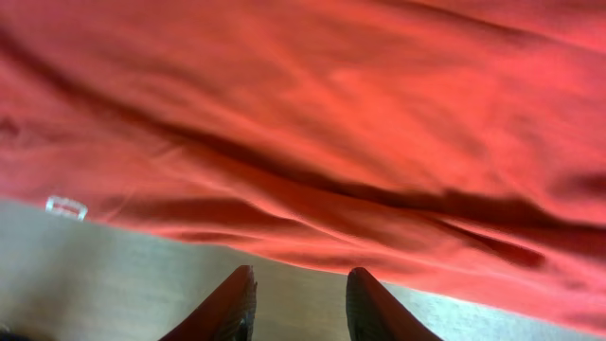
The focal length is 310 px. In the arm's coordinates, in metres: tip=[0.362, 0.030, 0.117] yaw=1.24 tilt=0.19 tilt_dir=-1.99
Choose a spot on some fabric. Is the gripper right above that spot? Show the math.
Fabric: pixel (335, 135)
Going straight down, the gripper lands at: (335, 148)
Error right in the image ≈ -0.001 m
Error up in the image ≈ 0.008 m
Image right, in the arm's axes = (cos(yaw), sin(yaw)) = (cos(1.24), sin(1.24)) = (0.325, 0.946)
Image up, in the arm's axes = (-sin(yaw), cos(yaw)) = (-0.946, 0.325)
Move = error right * image right + error up * image up = -0.001 * (0.325, 0.946) + 0.008 * (-0.946, 0.325) = (-0.008, 0.002) m
Target = tip + move = (0.362, 0.030) + (-0.008, 0.002) = (0.354, 0.032) m
Distance to move = sqrt((-0.008)^2 + 0.002^2) = 0.008 m
Lined up (within 0.02 m)? 0.008 < 0.02, so yes
